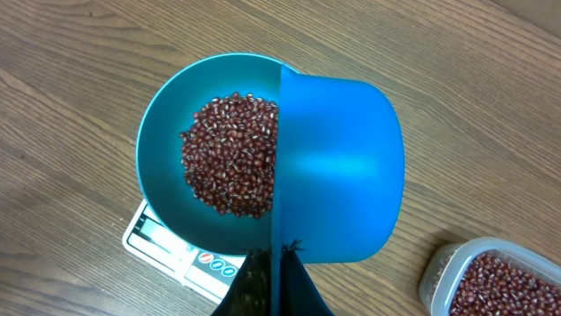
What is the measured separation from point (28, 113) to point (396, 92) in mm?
430

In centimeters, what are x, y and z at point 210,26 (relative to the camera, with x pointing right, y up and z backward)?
(-8.4, 15.8, -34.4)

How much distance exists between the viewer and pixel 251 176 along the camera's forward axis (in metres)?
0.276

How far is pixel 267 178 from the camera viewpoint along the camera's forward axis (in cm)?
27.9

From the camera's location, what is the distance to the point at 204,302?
322 millimetres

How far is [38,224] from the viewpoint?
1.048ft

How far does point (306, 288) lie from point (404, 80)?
34.2cm

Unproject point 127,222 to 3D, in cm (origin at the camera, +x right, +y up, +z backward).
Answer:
(-17.3, -7.3, -32.4)

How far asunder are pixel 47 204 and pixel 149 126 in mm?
192

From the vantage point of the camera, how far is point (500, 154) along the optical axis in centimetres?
34.8

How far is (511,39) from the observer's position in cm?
35.9

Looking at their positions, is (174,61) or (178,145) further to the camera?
(174,61)

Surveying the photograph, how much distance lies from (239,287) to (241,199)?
218 mm

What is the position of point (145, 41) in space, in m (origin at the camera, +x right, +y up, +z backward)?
(-0.160, 0.138, -0.339)

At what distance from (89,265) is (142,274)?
60 millimetres

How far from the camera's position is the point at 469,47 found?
35.6cm

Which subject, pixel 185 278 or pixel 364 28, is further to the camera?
pixel 364 28

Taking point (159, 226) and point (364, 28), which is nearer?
point (159, 226)

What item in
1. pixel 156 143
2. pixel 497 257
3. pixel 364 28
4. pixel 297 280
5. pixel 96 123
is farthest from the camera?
pixel 364 28

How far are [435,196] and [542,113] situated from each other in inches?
6.81

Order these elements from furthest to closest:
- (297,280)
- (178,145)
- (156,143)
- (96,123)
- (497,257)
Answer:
(96,123), (497,257), (178,145), (156,143), (297,280)

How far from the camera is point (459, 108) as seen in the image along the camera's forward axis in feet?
1.149

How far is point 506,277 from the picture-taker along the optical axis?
12.09 inches
